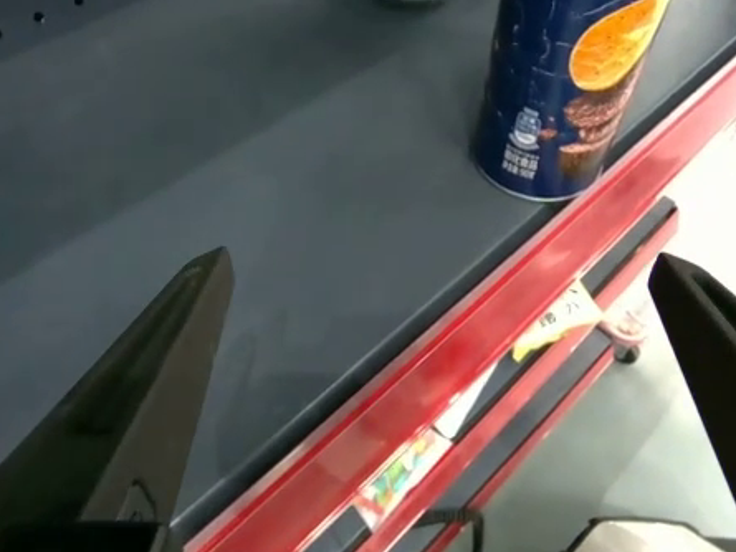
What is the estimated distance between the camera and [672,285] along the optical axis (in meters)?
0.116

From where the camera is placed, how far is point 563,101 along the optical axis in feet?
0.722

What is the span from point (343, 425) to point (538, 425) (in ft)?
3.360

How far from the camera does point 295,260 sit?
24.7 centimetres

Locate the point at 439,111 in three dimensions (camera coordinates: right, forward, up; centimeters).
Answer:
(3.9, 29.8, 9.0)

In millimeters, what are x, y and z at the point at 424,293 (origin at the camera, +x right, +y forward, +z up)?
(24, 234, -8)

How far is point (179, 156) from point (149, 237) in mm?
52

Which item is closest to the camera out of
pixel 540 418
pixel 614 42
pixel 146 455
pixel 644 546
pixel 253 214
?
pixel 146 455

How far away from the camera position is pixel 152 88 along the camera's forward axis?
1.036 ft

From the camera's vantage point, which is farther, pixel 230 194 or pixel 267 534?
pixel 230 194

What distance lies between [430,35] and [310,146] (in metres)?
0.116

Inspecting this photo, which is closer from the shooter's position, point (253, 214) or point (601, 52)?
point (601, 52)

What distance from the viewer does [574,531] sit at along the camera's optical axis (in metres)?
1.053

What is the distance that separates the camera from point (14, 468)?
73 mm

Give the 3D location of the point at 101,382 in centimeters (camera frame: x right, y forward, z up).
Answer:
(-4.2, 8.7, -1.7)

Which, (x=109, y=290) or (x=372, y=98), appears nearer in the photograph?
(x=109, y=290)

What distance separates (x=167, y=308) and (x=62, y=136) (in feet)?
0.796

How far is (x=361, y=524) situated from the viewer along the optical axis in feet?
1.820

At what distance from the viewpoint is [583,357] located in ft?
3.496

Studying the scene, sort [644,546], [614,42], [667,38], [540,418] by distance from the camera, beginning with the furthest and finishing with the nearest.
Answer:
[540,418] → [644,546] → [667,38] → [614,42]

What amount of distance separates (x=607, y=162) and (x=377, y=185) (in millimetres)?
120

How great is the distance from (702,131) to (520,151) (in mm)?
154

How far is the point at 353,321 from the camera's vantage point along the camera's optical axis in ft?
0.750
